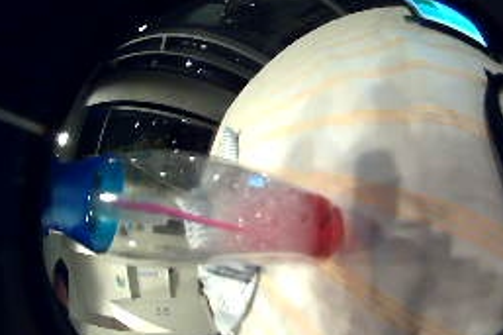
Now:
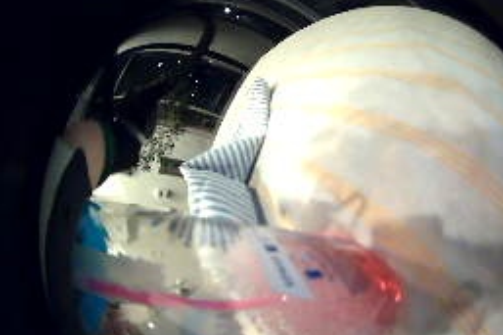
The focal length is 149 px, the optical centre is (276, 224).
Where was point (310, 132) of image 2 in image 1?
[263, 156]
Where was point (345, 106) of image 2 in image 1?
[280, 131]
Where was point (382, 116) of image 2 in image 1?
[300, 126]
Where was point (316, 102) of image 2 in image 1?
[264, 135]
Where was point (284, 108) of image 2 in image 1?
[247, 147]
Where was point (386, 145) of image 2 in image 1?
[304, 142]
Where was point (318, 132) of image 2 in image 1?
[267, 154]
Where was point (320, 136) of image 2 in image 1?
[268, 156]
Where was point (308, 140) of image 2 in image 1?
[262, 161]
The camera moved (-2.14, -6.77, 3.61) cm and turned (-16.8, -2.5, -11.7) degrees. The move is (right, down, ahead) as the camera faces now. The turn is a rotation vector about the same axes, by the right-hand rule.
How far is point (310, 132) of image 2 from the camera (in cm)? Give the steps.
In image 1: (263, 156)
Lens distortion: too large to triangulate
Depth by eye ≈ 15.2 cm
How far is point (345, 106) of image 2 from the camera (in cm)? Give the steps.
In image 1: (280, 131)
Lens distortion: too large to triangulate
Depth by eye ≈ 11.5 cm
